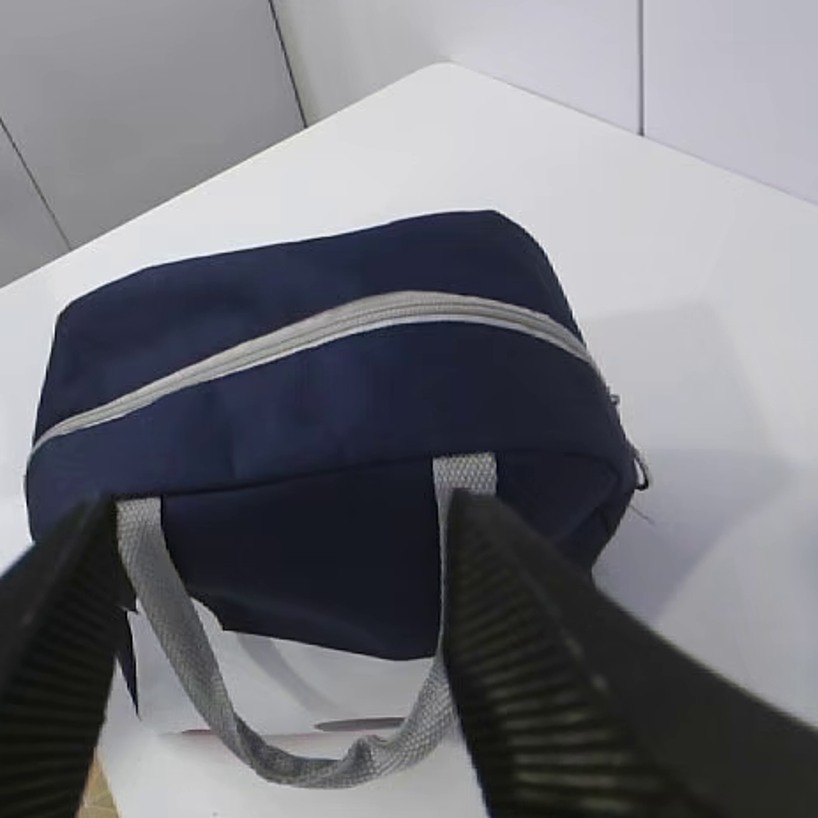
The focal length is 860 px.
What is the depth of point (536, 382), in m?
0.297
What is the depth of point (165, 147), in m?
1.285
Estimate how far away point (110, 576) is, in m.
0.110
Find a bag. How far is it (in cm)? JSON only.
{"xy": [283, 407], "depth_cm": 30.4}
